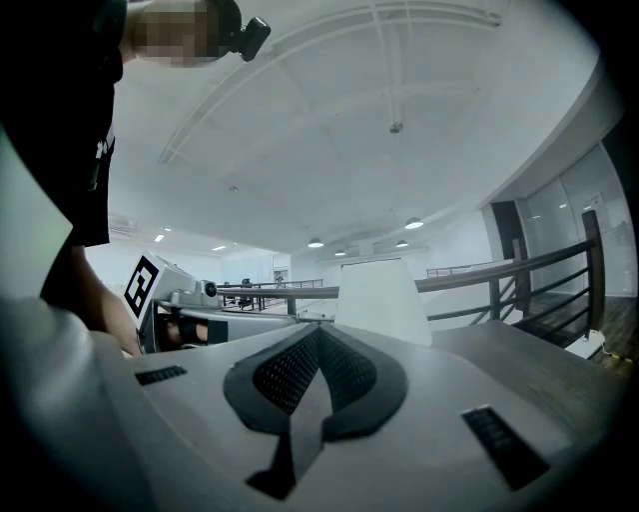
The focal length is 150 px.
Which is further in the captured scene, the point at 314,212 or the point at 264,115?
the point at 314,212

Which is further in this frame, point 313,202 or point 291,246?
point 291,246

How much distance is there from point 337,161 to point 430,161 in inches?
93.16

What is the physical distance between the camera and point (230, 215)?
4.301 metres

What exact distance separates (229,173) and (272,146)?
1.339 metres

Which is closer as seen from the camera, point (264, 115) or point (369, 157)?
point (264, 115)

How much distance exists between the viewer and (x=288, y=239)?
236.90 inches

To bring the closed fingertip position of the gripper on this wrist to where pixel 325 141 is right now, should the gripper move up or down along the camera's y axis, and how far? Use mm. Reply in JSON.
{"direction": "up", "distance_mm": 2233}

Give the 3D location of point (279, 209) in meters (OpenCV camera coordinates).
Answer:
(-1.362, -1.406, 4.963)

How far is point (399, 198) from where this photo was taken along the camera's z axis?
4.586m

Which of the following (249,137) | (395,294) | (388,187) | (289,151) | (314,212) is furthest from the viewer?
(314,212)

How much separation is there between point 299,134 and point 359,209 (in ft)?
11.236

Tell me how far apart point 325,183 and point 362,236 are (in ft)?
11.754

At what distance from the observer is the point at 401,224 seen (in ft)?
20.725

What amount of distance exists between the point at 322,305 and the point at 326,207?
5125 mm

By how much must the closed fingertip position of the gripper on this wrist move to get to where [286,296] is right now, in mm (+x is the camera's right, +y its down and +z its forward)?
(-258, 312, 1062)

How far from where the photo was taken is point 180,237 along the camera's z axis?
529.3 centimetres

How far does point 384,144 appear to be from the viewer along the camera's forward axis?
2.654 m

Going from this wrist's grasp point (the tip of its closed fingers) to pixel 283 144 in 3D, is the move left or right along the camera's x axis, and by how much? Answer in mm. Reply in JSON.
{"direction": "left", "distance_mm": 713}

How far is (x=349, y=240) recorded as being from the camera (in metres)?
6.976

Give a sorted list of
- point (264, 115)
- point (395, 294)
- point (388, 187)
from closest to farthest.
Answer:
point (395, 294), point (264, 115), point (388, 187)

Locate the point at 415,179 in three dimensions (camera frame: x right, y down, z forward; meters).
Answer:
(2.756, -2.034, 3.661)

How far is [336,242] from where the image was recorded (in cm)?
715.7

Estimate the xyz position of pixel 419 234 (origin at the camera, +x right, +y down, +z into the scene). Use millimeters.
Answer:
(4504, -732, 6038)

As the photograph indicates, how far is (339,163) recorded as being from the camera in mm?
3252

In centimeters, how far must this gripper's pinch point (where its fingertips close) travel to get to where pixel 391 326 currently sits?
18.8

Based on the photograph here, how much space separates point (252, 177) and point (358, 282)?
13.342 feet
